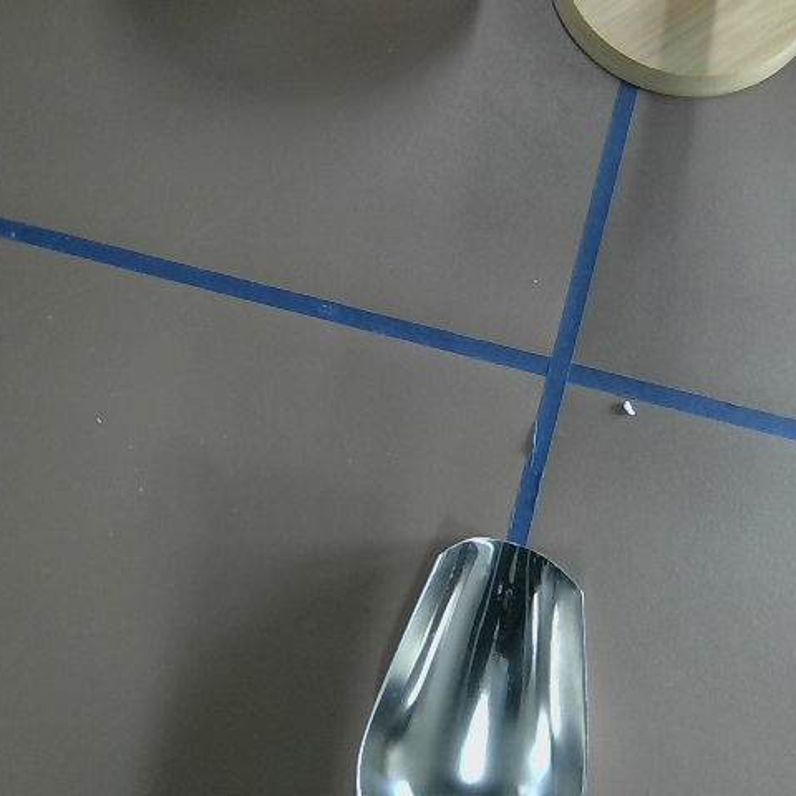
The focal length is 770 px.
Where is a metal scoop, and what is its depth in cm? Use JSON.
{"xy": [480, 708], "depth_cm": 33.8}
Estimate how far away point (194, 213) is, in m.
0.40
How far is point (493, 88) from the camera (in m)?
0.41
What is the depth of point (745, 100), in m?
0.41
